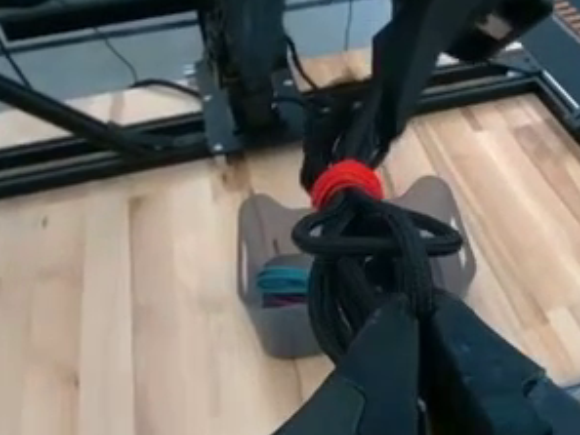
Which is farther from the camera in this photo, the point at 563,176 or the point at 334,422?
the point at 563,176

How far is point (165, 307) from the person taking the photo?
622mm

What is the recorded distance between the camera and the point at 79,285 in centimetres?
65.3

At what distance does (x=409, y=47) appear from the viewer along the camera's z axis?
23.6 cm

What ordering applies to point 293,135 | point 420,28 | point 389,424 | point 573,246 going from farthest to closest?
point 293,135
point 573,246
point 420,28
point 389,424

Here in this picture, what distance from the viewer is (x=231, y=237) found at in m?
0.679

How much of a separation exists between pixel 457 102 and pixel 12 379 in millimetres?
585

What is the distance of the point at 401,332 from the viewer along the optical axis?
8.8 cm

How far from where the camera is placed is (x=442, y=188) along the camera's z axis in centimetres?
58.9

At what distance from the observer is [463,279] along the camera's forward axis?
1.733 feet

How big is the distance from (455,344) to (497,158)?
0.686 meters

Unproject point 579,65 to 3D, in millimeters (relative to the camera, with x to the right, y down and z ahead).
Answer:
(1107, -584, 2322)

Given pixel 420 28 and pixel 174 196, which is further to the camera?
pixel 174 196

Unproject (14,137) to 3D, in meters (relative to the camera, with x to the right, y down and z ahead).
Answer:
(-0.341, -0.100, 0.836)

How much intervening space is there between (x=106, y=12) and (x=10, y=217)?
15.69 inches

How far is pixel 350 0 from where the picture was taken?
2.751 meters

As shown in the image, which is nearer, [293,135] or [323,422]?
[323,422]

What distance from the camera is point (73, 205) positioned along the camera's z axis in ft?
2.434

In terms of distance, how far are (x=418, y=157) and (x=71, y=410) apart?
0.448m

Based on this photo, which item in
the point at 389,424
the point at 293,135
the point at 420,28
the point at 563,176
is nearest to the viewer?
the point at 389,424

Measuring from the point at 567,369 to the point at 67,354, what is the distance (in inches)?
17.34

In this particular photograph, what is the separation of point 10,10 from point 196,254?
546 millimetres

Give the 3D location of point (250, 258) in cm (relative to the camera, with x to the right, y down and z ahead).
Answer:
(-3.5, 3.9, 61.4)
